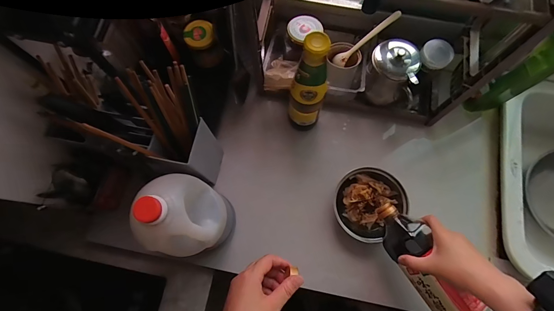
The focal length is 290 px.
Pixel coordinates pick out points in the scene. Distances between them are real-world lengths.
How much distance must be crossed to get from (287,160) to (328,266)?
0.764 feet

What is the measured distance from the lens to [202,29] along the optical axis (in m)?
0.583

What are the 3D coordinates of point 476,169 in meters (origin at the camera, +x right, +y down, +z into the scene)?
(0.432, 0.029, 0.622)

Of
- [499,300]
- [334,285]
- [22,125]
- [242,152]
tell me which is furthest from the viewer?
[242,152]

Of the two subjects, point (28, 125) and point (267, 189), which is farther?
point (267, 189)

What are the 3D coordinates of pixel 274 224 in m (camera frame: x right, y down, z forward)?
(-0.005, 0.143, 0.595)

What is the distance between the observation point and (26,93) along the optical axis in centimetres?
42.0

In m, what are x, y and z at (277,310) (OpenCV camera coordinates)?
(0.000, 0.187, 0.346)

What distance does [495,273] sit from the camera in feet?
1.209

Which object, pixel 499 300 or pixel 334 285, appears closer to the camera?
pixel 499 300

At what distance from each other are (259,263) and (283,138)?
0.314m

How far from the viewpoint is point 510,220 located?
1.837ft

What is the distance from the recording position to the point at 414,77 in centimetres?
53.7

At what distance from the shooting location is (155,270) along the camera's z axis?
58.5cm

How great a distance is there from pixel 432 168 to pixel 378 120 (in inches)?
6.45

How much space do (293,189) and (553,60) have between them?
53.4cm

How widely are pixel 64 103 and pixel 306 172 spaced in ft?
1.420

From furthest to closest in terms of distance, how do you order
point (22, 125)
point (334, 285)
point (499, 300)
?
point (334, 285)
point (22, 125)
point (499, 300)

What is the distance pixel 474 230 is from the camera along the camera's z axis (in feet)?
1.988

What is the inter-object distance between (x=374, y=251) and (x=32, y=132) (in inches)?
25.07

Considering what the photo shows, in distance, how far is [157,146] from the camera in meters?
0.462

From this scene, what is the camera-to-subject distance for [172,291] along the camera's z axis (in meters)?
0.574

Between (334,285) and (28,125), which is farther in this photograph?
(334,285)
